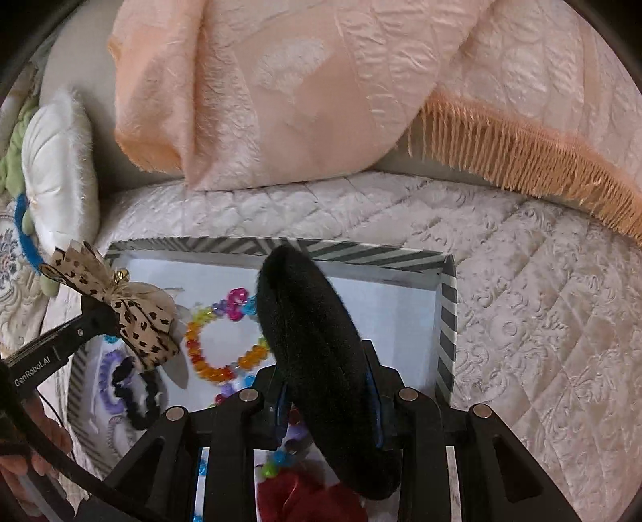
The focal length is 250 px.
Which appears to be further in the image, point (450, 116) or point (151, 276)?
point (151, 276)

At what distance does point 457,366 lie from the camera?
0.12m

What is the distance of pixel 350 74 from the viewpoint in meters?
0.10

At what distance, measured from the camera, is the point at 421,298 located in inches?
5.36

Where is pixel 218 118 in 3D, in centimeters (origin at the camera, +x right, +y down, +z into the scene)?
(-9.6, -15.3, 17.4)

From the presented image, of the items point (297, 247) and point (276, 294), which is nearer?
point (276, 294)

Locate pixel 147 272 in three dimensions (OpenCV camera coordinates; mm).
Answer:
(-178, -13, 208)

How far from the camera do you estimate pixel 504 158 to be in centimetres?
11.0

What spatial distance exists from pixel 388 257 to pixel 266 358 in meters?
0.09

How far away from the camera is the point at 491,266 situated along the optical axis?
0.13 m

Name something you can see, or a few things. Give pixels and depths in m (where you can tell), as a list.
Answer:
- black velvet ring [313,341]
- striped tray [447,321]: 0.103 m

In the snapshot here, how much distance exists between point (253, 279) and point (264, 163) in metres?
0.10

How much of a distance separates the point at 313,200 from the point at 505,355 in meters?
0.18

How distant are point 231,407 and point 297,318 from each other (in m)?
0.04

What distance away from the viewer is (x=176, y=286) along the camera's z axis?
0.19 m

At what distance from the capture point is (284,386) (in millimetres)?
91

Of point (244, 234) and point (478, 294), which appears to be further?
point (244, 234)

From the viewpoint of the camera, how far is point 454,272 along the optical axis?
10.2cm
